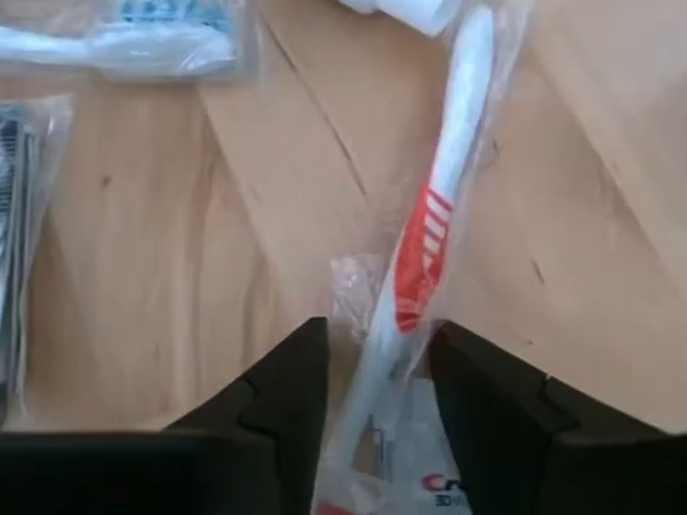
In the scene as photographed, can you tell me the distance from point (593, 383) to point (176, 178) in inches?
4.12

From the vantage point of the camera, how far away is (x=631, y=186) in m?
0.117

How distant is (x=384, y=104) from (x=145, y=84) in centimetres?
5.9

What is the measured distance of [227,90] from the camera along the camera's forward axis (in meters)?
0.115

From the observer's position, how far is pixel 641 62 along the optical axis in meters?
0.127

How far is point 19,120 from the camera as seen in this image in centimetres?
11.1

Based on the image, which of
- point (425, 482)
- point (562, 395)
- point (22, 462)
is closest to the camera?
point (22, 462)

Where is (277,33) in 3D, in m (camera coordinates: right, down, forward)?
(-0.017, -0.057, 0.119)

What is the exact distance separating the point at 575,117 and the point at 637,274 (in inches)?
1.64

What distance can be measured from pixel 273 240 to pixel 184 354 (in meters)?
0.031

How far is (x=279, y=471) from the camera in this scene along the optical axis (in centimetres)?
6.0

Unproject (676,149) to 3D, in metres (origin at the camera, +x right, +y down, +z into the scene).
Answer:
(0.086, -0.028, 0.121)

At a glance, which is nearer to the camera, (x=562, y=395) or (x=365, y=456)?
(x=562, y=395)

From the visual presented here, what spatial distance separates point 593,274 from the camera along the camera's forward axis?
11.0 cm

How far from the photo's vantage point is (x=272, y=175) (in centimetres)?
11.0

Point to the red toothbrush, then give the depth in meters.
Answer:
(433, 215), 0.098 meters

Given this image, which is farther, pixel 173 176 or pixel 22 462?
pixel 173 176

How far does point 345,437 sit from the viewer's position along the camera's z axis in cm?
9.2
